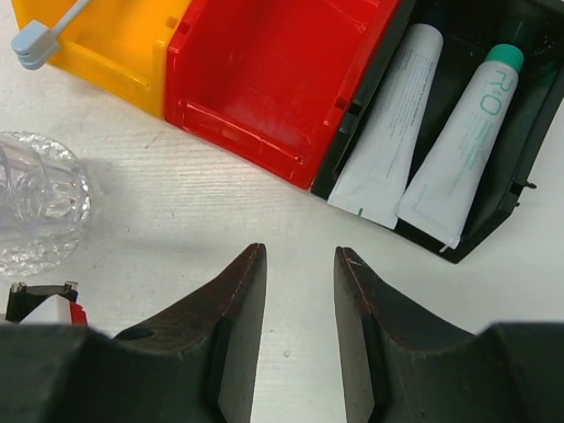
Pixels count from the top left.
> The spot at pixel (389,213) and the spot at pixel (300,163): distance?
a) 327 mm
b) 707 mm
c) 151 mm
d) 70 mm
d) 70 mm
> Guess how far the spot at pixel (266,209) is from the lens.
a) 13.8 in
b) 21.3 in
a) 13.8 in
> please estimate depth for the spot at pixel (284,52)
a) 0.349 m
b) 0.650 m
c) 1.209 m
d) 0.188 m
a) 0.349 m
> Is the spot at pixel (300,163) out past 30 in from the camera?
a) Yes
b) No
b) No
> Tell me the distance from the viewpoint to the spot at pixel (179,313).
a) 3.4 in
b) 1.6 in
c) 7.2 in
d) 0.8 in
a) 3.4 in
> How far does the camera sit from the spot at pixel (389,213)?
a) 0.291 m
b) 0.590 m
a) 0.291 m
